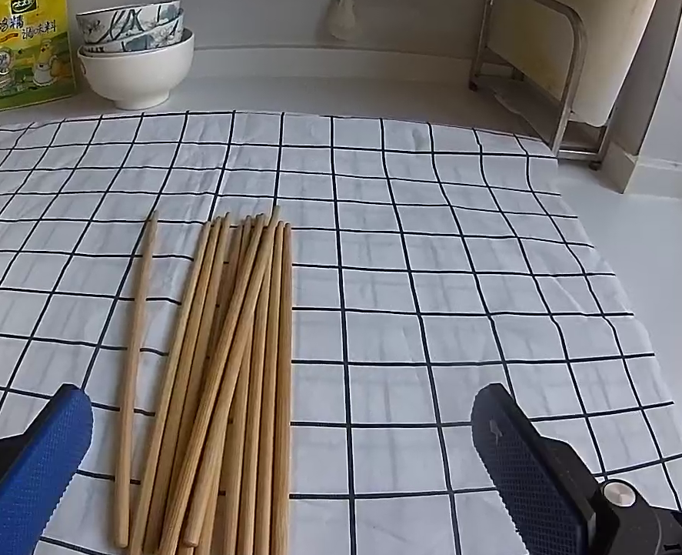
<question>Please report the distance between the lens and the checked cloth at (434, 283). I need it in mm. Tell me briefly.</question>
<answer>About 306 mm.</answer>
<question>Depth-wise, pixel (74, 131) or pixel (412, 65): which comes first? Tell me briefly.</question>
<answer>I'd say pixel (74, 131).</answer>
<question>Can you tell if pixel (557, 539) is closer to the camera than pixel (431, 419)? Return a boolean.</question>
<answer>True</answer>
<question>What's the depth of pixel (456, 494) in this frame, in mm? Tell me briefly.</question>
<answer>Somewhere near 201 mm.</answer>
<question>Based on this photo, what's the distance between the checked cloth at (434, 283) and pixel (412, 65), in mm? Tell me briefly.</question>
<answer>~399 mm</answer>
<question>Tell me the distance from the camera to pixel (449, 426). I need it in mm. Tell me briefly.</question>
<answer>Pixel (449, 426) sits about 229 mm away.</answer>
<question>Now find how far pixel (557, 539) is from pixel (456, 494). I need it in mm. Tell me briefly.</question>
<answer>144 mm or so.</answer>
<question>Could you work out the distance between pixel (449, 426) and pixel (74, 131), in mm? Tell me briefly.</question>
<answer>They're about 425 mm apart.</answer>
